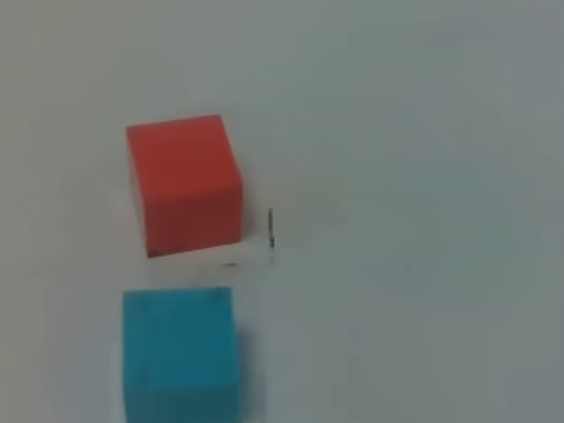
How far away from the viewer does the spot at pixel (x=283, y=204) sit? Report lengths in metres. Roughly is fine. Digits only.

0.46

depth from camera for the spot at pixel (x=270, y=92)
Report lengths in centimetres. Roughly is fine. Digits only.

50

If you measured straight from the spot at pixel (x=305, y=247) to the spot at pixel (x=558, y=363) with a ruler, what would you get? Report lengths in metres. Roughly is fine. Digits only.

0.12

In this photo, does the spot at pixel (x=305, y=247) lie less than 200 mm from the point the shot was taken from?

No

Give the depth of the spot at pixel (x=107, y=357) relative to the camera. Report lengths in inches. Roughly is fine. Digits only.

16

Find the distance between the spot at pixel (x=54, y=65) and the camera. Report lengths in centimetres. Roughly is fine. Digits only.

50

